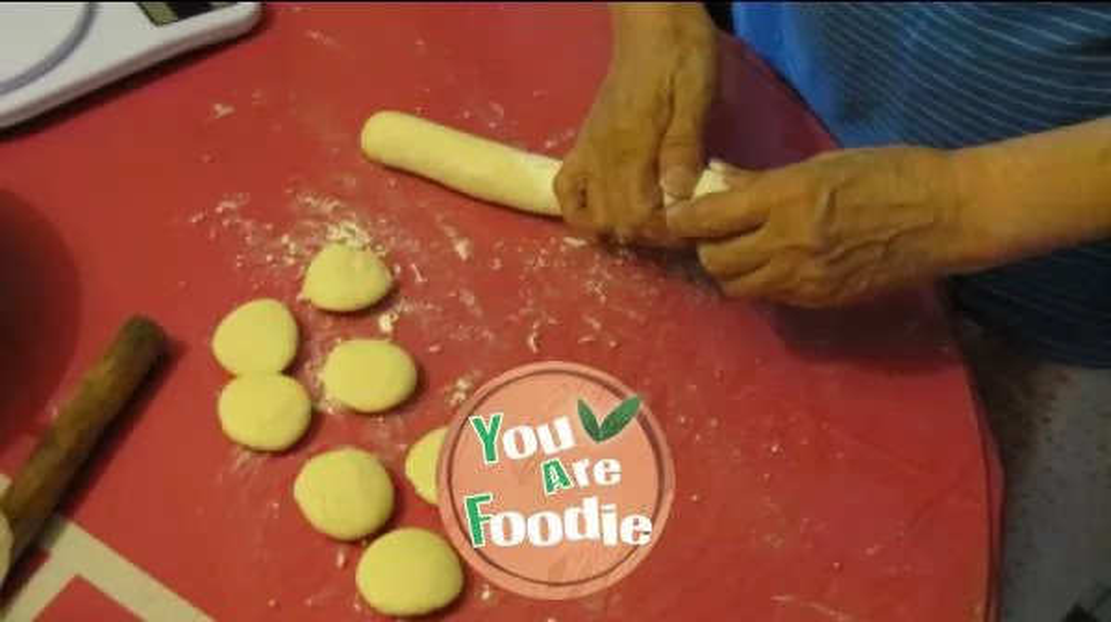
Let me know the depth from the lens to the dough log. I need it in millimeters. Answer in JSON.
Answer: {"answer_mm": 1033}
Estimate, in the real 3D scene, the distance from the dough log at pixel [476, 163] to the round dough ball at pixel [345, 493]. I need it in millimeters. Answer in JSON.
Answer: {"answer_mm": 219}
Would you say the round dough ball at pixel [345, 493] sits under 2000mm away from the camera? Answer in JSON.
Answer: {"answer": true}
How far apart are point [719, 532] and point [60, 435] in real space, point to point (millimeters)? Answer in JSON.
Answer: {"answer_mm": 339}
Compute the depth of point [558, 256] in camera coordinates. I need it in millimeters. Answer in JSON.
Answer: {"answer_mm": 1033}
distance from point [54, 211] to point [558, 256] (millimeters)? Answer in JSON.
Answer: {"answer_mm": 283}
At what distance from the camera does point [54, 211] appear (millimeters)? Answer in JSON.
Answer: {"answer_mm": 1015}
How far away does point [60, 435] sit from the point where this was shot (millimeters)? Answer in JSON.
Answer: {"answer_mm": 915}
